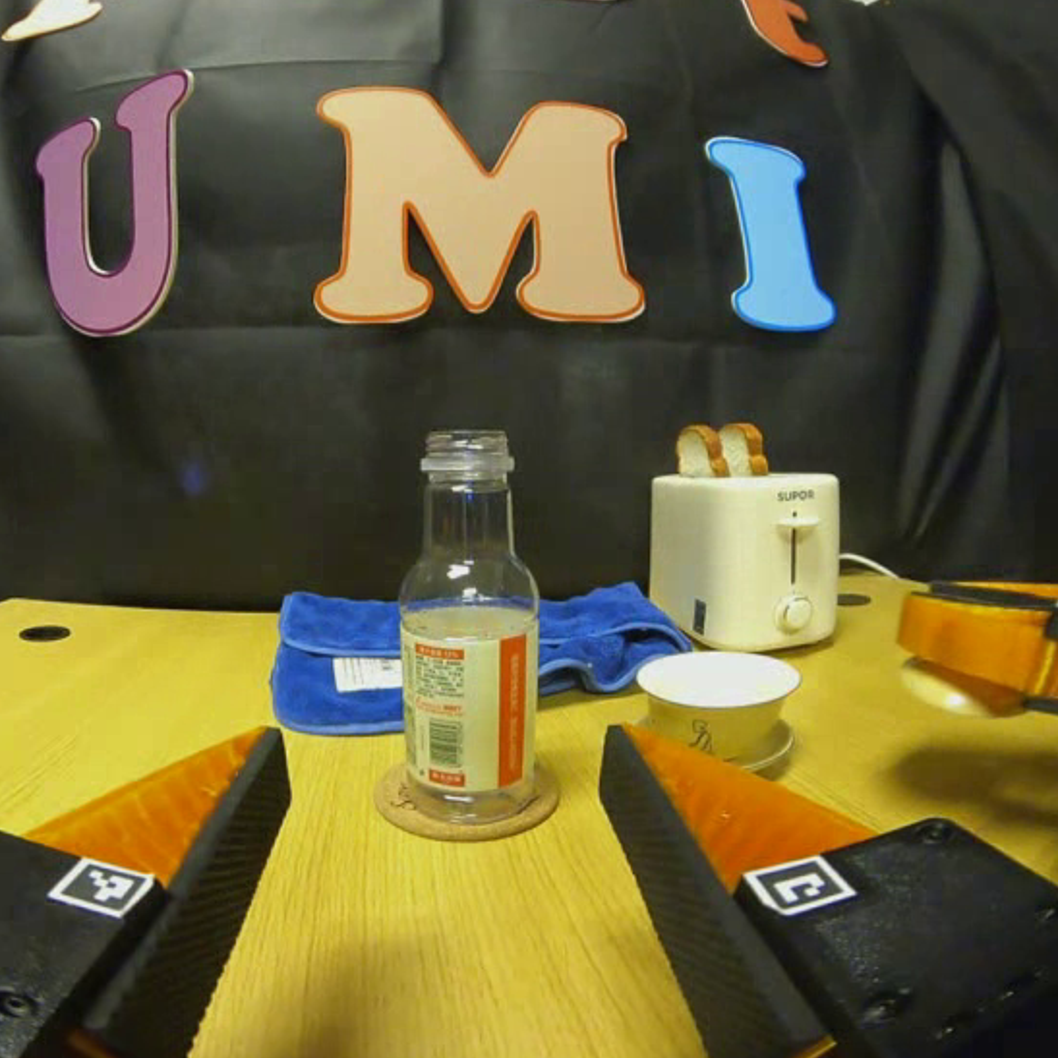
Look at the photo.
- How wide does the bottle near 469,598 measure? Report lengths in centimeters.
- 5.9 cm
